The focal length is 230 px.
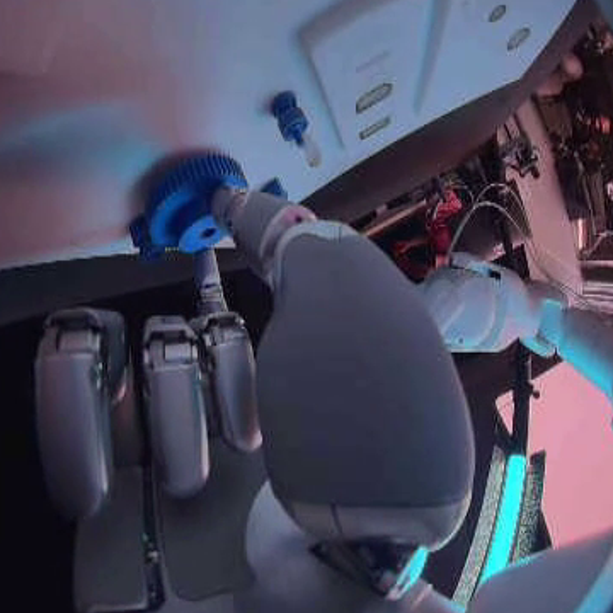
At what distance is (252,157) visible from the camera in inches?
4.95

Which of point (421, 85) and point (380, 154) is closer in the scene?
point (421, 85)

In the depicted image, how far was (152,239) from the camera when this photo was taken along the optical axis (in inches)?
4.53

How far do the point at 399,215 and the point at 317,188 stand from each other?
4.635 feet

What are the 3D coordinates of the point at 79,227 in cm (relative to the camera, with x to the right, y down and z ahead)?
(-12.1, -3.4, 8.1)

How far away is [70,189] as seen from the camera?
0.194 feet

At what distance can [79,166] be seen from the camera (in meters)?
0.05

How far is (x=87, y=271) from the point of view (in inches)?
4.90

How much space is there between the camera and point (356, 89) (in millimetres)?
96

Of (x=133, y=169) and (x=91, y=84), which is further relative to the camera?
(x=133, y=169)

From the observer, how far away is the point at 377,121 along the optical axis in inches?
5.43

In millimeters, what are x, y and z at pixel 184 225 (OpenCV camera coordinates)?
(-72, -39, 120)

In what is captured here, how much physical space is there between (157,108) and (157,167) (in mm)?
33

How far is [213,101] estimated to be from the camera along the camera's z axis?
0.07m

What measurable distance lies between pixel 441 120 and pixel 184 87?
24.5 cm

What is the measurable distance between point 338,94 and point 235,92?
0.05 m

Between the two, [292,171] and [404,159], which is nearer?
[292,171]

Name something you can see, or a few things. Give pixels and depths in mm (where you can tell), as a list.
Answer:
- gear [191, 196]: 115 mm
- board [123, 40]
- peg [286, 113]: 92 mm
